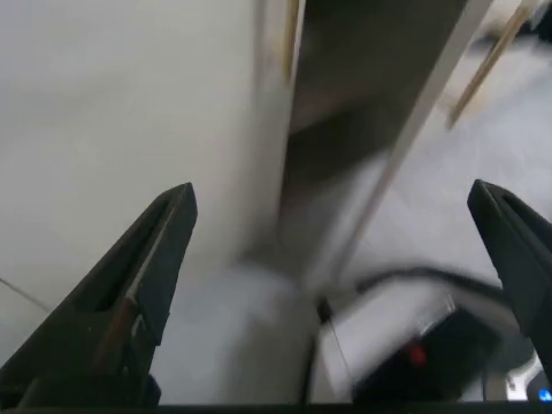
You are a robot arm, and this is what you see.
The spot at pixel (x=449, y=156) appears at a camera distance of 42 in.
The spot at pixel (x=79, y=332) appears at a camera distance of 3 in.
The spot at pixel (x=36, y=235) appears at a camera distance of 16 in.
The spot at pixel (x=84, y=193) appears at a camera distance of 16 in.
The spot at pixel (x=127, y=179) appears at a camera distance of 17 in.
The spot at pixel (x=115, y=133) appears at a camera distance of 15 in.
